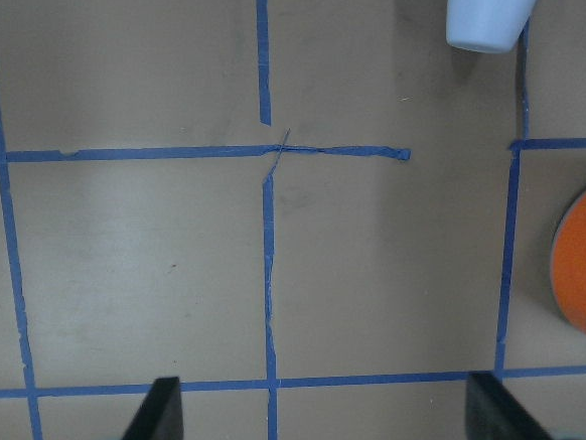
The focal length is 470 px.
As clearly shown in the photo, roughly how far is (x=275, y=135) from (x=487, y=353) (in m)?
0.307

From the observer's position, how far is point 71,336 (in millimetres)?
454

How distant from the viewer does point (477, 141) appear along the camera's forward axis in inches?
17.34

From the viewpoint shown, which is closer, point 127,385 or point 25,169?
point 25,169

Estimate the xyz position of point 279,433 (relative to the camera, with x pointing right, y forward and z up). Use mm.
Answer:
(-14, 484, -221)

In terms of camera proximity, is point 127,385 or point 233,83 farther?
point 127,385

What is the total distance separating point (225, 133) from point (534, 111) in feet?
0.946

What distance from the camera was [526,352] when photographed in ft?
1.578

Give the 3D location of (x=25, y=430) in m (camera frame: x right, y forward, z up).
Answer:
(-0.272, 0.469, -0.214)

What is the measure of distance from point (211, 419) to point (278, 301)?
143mm

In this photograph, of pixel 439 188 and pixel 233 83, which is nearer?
pixel 233 83

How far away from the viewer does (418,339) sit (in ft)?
1.550

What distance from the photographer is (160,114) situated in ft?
1.381

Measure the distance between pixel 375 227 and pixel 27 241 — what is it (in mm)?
329

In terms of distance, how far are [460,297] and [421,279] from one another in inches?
1.76

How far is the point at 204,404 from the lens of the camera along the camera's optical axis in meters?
0.474

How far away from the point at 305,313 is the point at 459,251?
0.162 m

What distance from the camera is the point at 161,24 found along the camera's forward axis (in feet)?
1.337

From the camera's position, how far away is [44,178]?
42.6 cm

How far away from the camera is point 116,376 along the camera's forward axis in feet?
1.521

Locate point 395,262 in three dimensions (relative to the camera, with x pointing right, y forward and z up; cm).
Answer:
(9.9, 45.7, -4.1)
